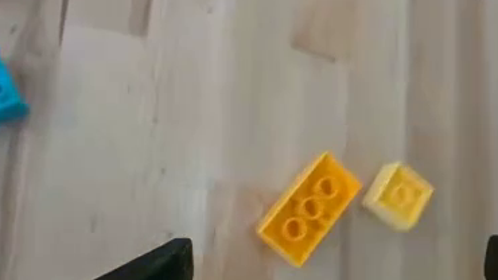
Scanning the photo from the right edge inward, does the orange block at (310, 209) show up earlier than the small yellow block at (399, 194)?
No.

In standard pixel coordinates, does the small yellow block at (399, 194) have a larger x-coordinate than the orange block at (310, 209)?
Yes.

